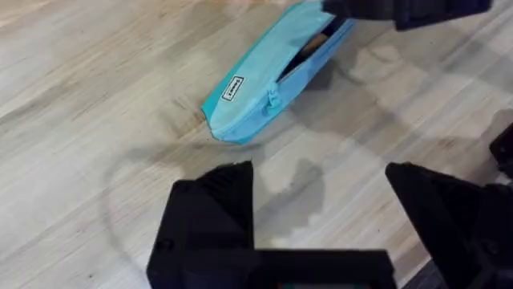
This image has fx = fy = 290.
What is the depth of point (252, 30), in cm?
40.9
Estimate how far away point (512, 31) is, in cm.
49.9
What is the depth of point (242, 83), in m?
0.34
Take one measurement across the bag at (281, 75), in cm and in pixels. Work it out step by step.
True span ≈ 8.3 cm
Edges: (251, 47), (299, 92)
Span in pixels = √((299 - 251)² + (92 - 47)²) = 66 px
